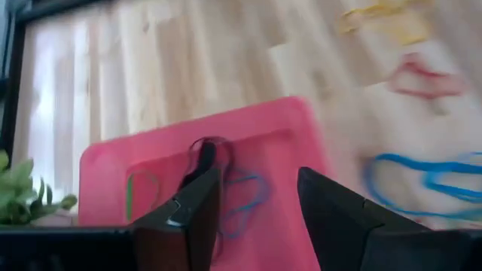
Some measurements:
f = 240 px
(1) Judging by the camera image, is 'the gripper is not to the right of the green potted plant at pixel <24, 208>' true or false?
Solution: false
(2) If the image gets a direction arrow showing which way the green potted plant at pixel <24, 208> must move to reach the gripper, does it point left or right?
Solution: right
